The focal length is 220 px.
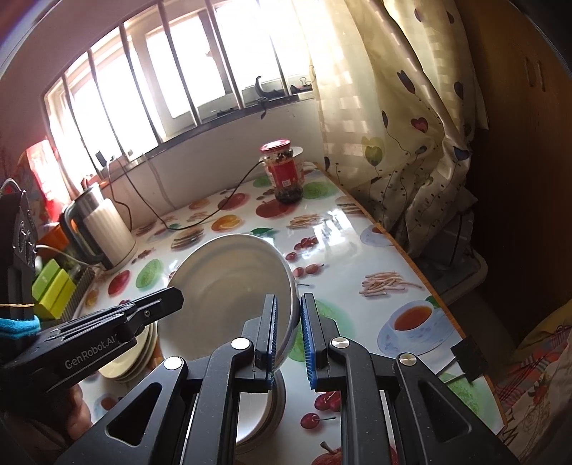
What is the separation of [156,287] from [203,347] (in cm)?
31.1

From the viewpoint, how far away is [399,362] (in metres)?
0.062

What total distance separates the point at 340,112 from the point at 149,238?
0.640 metres

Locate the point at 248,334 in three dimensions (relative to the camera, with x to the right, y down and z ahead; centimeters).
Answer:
(-1.6, 3.9, 8.7)

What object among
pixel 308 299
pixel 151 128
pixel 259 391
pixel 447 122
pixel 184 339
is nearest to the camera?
pixel 259 391

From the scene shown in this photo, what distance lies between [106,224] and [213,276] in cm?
50.3

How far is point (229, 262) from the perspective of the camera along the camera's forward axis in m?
0.166

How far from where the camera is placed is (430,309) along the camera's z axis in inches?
8.46

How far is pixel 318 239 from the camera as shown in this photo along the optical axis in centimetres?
37.0

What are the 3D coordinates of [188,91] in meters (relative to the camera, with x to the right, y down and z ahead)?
(-0.285, -0.448, 0.489)

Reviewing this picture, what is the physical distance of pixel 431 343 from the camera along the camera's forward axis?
0.185m

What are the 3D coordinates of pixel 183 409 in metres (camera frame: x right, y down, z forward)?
(-0.034, 0.056, 0.053)

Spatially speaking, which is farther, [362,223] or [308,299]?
[362,223]

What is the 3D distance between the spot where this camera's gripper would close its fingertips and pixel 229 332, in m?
0.058

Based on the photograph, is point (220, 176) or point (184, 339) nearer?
point (184, 339)

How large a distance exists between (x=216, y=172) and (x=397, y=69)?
59.1cm

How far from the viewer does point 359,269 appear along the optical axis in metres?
0.295

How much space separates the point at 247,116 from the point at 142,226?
1.685 feet

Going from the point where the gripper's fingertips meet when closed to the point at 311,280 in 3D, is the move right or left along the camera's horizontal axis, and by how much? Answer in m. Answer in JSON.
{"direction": "right", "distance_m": 0.035}

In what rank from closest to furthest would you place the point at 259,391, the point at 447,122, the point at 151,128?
the point at 259,391, the point at 447,122, the point at 151,128

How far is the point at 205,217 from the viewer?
1.845 ft

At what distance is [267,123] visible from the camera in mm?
586

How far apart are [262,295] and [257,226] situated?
0.315m

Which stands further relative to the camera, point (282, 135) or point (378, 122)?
point (282, 135)

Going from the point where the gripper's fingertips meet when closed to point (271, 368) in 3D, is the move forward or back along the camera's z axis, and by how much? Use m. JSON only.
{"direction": "back", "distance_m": 0.057}

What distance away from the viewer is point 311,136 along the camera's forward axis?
630 mm

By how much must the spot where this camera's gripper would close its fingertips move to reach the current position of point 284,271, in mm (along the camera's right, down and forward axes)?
(-2, -19, 6)
